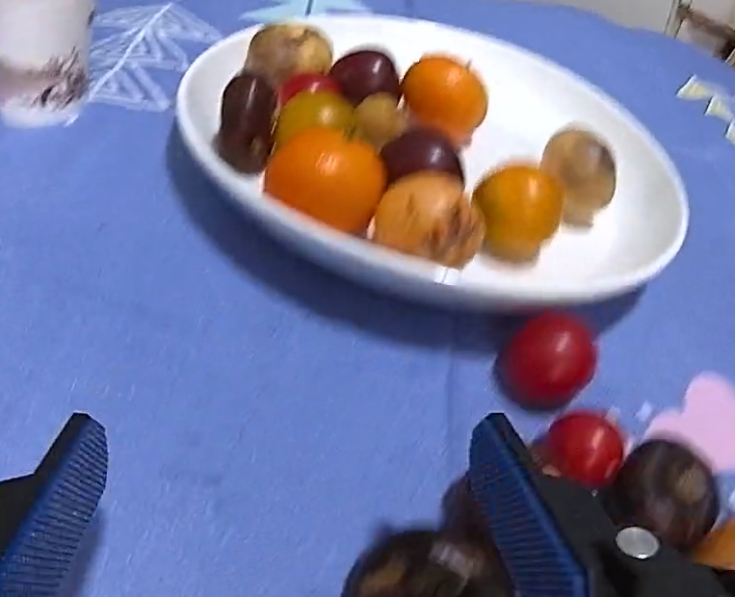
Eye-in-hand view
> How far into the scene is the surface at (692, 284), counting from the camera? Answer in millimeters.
281
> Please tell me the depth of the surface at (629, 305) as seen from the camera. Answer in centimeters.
25.7
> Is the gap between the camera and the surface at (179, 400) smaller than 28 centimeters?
Yes.
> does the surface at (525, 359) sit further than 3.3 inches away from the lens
Yes.
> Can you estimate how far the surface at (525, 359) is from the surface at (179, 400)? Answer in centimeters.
11.4
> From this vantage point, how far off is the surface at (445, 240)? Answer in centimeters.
20.1
